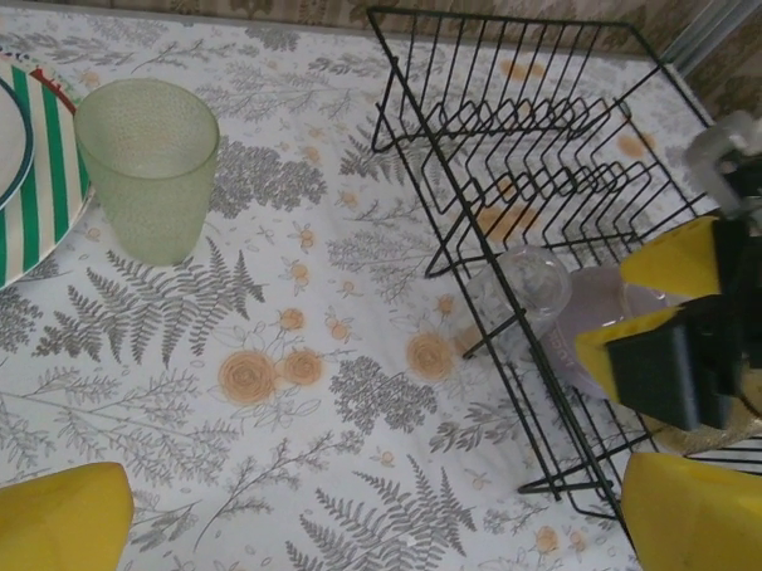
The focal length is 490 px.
Question: Measuring the pale green tumbler at [150, 165]'s sideways offset from the gripper along the camera's right-to-left axis, is it positive or negative?
Answer: positive

Question: If this photo were cut into a left photo and a right photo, which one, left or right, would the pale green tumbler at [150, 165] mostly fit into?
Answer: left

